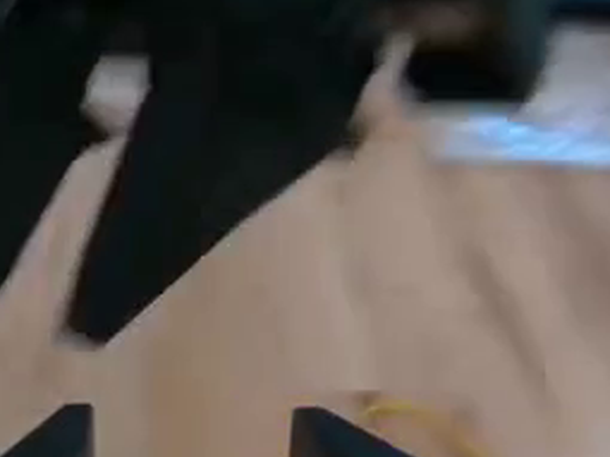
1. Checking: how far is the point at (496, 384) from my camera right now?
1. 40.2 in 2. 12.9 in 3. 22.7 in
2. 12.9 in
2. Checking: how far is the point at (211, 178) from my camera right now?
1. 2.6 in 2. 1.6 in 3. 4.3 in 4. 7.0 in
4. 7.0 in
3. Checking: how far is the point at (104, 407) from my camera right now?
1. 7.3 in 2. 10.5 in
2. 10.5 in
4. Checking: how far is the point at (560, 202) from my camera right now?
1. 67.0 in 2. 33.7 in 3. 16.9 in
3. 16.9 in
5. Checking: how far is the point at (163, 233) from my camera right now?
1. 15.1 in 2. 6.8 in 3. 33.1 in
2. 6.8 in
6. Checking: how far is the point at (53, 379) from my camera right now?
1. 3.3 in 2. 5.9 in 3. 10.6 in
3. 10.6 in
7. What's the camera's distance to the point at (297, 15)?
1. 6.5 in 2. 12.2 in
1. 6.5 in
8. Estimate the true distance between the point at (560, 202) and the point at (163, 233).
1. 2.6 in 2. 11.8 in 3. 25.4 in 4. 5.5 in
2. 11.8 in
